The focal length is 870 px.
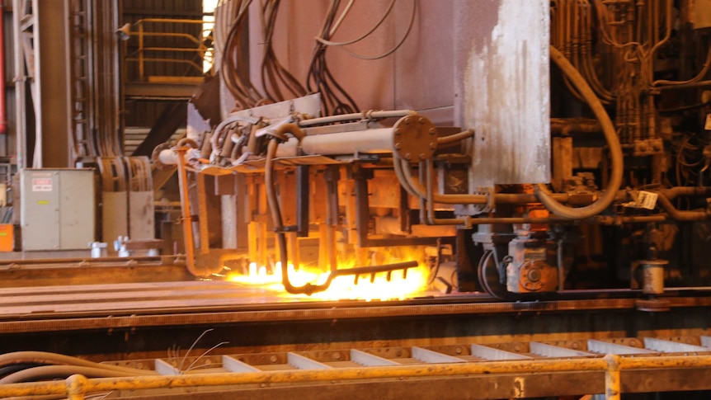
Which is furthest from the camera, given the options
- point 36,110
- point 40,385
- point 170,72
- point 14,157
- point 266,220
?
point 170,72

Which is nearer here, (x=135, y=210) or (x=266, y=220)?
(x=266, y=220)

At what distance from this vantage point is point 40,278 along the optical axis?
734 centimetres

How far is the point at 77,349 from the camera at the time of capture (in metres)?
4.68

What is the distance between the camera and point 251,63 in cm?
782

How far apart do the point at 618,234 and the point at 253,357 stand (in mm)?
2450

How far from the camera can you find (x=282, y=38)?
23.8 feet

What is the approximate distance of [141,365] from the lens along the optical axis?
15.0 ft

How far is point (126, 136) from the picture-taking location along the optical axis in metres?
22.4

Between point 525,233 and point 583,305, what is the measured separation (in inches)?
22.8

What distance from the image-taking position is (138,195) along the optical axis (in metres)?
14.9

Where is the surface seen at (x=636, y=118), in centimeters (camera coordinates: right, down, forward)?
(161, -47, 500)

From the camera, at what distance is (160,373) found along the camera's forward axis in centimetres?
443

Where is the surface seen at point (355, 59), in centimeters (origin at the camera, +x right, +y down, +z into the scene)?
(0, -105, 650)

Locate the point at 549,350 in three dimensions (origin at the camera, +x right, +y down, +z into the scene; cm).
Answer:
(107, 83, 481)

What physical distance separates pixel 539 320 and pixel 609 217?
78cm

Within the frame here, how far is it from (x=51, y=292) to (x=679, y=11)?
473 cm

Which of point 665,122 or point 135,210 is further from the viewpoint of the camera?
point 135,210

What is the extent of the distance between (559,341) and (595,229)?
2.86ft

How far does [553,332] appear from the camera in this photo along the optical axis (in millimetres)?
5207

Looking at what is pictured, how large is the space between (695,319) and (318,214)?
3083 mm

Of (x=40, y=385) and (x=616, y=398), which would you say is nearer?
(x=40, y=385)

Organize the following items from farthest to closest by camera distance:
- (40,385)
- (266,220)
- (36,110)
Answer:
(36,110) → (266,220) → (40,385)
